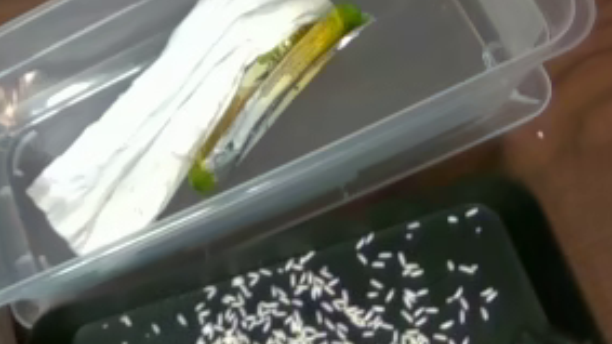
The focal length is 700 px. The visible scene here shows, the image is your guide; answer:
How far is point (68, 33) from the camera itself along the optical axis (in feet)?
1.214

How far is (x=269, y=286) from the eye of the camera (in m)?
0.396

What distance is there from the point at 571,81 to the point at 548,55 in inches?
4.29

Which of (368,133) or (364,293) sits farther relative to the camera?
(364,293)

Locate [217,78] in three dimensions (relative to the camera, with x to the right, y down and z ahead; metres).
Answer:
(-0.049, -0.051, 0.386)

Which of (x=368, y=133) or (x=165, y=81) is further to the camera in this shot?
(x=165, y=81)

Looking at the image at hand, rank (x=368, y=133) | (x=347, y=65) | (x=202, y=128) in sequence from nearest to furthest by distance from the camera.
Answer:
1. (x=368, y=133)
2. (x=202, y=128)
3. (x=347, y=65)

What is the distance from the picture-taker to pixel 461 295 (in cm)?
38.9

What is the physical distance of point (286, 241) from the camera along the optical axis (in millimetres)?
399

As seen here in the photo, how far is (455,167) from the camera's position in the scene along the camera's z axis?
1.321 feet

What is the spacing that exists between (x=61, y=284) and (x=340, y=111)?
18.1 centimetres

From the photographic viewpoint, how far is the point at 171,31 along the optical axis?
0.413m

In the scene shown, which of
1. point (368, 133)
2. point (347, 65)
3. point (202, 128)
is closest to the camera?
point (368, 133)

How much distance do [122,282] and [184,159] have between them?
0.083 meters

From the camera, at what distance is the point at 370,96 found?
41.0 cm

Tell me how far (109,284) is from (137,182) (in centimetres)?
6.4

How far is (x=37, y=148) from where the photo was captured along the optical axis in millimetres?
420

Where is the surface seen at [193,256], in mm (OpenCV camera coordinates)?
(-65, 48, 400)

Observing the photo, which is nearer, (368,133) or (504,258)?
(368,133)

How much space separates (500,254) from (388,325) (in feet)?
0.222

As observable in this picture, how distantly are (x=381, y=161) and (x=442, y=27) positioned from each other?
8.5cm

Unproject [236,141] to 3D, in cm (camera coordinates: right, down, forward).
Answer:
(-3.9, -1.7, 38.7)

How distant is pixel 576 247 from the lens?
39.2 cm
